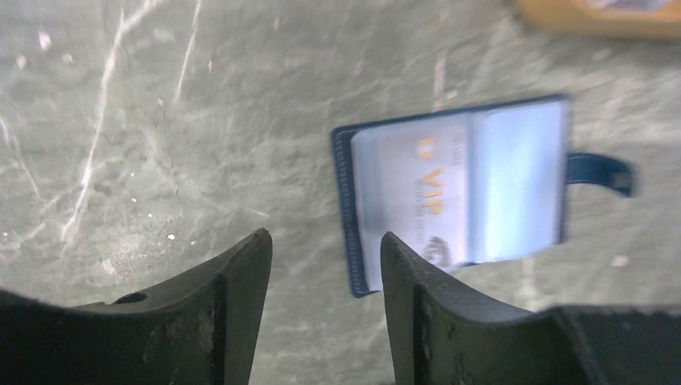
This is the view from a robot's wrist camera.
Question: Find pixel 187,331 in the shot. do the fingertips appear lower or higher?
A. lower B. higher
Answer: B.

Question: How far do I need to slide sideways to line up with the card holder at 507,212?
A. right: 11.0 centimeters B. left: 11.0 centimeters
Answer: A.

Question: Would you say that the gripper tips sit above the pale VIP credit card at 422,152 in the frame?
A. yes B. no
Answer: B.

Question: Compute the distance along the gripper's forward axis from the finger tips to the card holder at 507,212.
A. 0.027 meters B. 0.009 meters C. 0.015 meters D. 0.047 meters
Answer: D.

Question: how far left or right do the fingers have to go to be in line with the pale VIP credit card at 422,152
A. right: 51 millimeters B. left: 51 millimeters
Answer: A.

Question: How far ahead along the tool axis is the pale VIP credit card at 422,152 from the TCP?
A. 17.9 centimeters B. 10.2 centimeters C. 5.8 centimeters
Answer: C.

